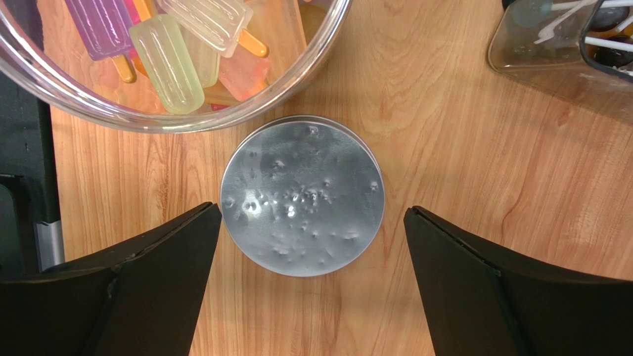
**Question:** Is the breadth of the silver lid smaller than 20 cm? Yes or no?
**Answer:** yes

